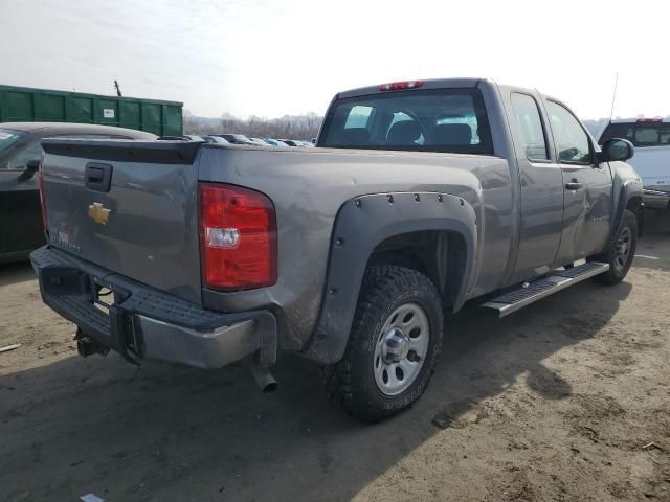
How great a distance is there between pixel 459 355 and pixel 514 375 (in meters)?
0.45

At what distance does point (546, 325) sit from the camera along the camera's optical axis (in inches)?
184

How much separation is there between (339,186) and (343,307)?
1.88 ft

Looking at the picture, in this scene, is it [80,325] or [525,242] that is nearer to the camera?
[80,325]

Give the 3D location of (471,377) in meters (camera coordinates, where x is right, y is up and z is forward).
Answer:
(0.93, -0.86, 3.60)

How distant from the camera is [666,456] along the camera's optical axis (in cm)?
272

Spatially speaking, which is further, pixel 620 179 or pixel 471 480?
pixel 620 179

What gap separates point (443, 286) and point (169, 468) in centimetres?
187

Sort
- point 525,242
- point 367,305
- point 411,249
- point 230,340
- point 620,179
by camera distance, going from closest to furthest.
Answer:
point 230,340
point 367,305
point 411,249
point 525,242
point 620,179

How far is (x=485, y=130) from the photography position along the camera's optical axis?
3.68m

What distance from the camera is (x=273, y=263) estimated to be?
7.39ft

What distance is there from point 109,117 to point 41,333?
8579 mm

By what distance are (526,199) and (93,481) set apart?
3.10 m

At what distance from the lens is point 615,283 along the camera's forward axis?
5.92 meters

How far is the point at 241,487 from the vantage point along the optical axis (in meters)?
2.42

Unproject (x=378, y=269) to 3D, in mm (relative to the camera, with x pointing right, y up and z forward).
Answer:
(235, -99, 2867)

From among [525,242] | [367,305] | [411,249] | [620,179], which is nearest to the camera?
[367,305]

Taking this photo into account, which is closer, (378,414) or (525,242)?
(378,414)

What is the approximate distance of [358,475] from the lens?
8.29 feet

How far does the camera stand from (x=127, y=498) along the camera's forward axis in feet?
7.68

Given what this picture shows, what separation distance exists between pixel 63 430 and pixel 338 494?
156cm

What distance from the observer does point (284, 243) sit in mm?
2260

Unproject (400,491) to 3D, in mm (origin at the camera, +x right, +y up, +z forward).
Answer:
(300, -1100, 2426)
